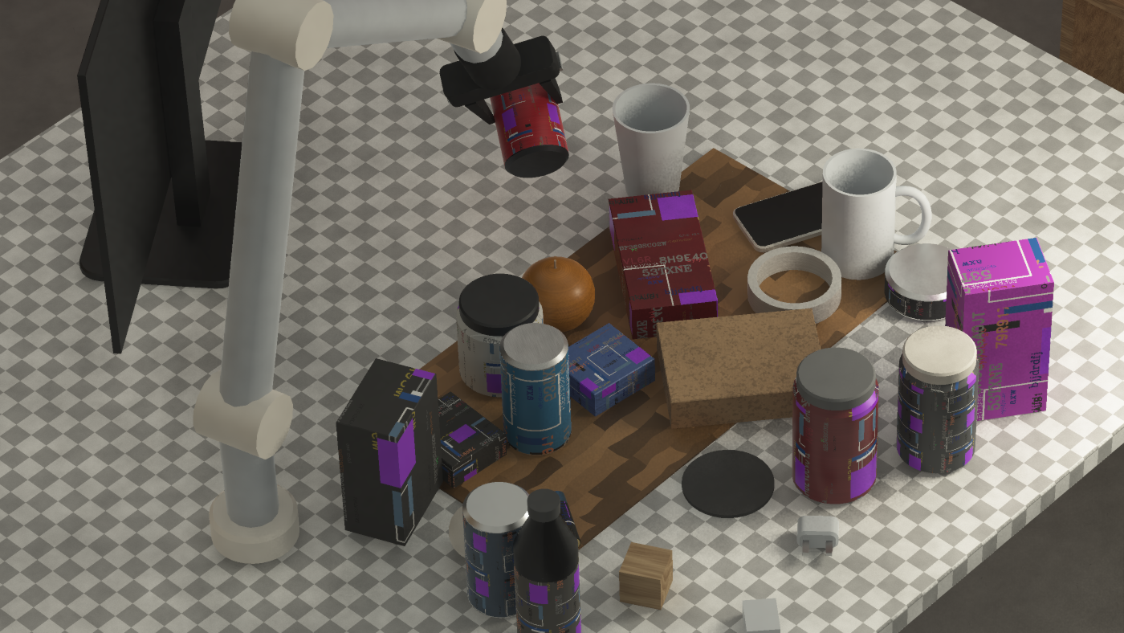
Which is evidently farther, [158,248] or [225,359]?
[158,248]

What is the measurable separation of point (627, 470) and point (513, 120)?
39.7cm

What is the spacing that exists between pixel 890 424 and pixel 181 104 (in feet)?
2.556

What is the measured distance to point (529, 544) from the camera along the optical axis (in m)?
4.106

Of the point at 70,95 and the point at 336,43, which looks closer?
the point at 336,43

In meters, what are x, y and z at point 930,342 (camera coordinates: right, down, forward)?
(0.350, 0.025, 4.310)

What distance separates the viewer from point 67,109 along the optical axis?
5738 millimetres

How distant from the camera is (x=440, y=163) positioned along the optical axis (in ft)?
15.502

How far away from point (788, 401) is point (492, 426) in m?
0.290

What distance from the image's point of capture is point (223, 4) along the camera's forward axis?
19.310ft

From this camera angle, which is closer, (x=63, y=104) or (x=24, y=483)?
(x=24, y=483)

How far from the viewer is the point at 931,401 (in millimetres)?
4297

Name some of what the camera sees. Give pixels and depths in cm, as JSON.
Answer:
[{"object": "bottle", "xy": [546, 569], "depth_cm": 410.9}, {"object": "mug", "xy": [864, 212], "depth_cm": 451.1}]

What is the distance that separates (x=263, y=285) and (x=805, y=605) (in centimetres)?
59.4

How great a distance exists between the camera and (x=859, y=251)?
14.915ft

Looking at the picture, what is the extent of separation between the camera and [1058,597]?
506.9 centimetres

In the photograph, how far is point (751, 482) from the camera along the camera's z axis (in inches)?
171.73

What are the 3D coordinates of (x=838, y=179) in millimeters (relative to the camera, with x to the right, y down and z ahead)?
(279, -138, 4566)
